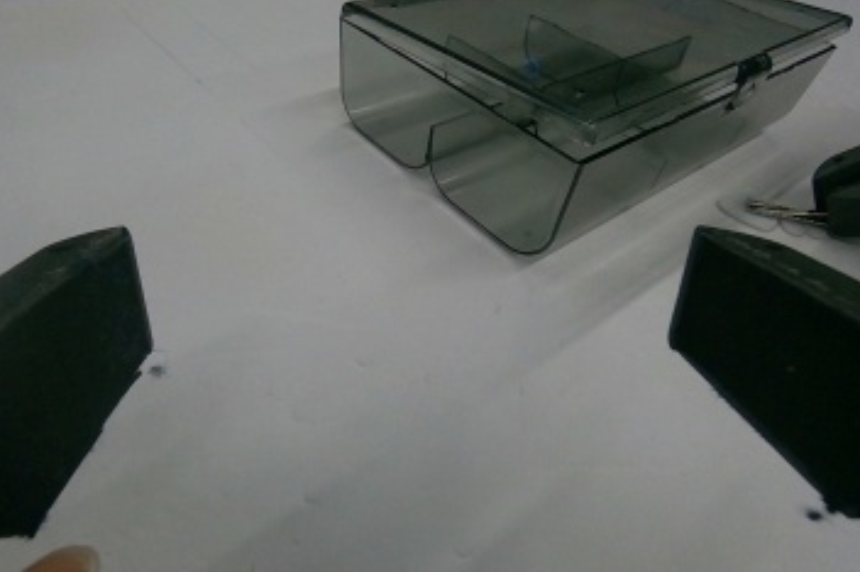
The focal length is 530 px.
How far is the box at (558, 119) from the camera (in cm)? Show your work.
Real size ~ 19.7 cm
Edge pixels: (353, 119), (778, 119)
Apparent size = 778 - 353 = 425 px
Distance from the camera = focal length * real size / apparent size = 530 * 19.7 / 425 = 24.6 cm
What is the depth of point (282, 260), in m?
0.18
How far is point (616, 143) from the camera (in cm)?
15.8
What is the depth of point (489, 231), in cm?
19.5
